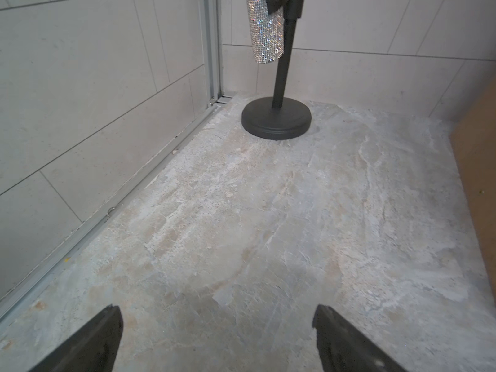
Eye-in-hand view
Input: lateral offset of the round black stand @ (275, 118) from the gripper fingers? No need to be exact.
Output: right by 87 mm
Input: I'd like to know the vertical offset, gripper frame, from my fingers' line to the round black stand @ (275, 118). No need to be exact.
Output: up by 41 mm
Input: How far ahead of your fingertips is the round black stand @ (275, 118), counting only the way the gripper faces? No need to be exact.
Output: roughly 275 mm
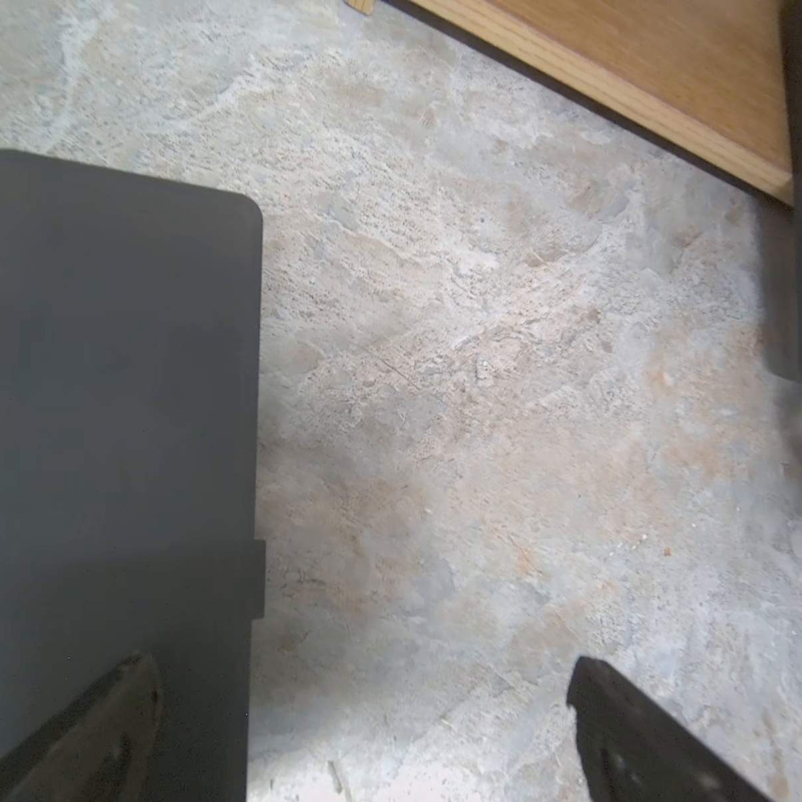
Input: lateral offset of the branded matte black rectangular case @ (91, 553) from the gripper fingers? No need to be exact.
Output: left by 62 mm
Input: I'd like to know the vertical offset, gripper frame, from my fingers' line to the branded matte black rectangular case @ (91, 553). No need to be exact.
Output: up by 17 mm
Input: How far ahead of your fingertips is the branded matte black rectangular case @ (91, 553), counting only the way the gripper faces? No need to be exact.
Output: roughly 15 mm
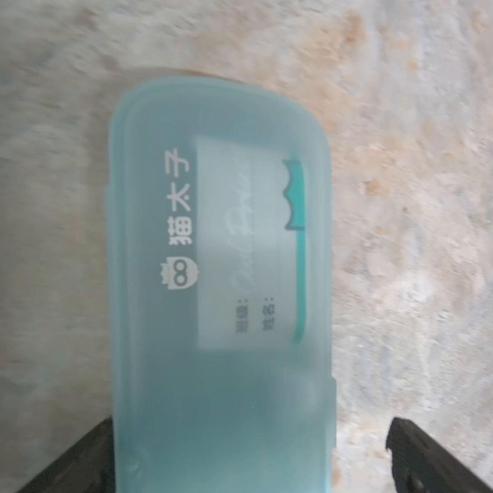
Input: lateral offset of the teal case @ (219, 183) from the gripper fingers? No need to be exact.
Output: left by 13 mm
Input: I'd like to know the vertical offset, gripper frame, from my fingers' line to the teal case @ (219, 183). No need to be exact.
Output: up by 68 mm
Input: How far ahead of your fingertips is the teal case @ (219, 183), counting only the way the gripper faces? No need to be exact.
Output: roughly 33 mm
